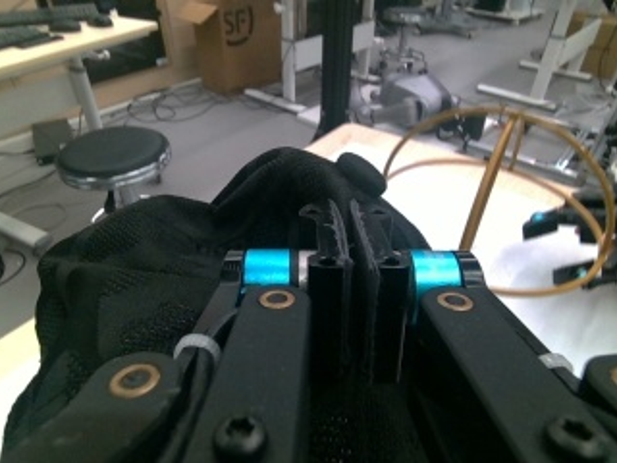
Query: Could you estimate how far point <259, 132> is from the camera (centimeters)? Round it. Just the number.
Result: 227
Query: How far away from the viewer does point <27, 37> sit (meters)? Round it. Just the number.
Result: 1.32
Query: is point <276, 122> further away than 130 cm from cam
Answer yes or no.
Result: Yes.
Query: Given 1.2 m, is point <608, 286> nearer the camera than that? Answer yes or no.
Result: Yes.
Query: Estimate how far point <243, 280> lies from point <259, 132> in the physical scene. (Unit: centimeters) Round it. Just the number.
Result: 226
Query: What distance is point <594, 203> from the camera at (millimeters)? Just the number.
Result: 472
